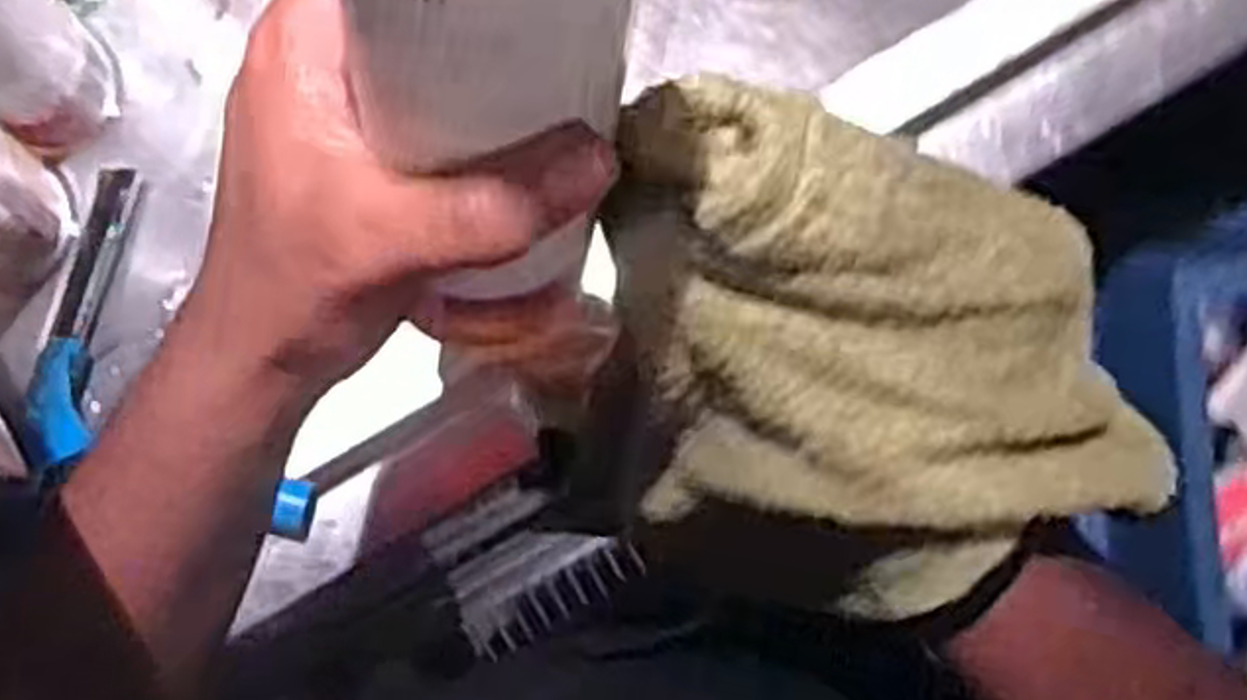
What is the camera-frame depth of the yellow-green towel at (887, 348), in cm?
36.7
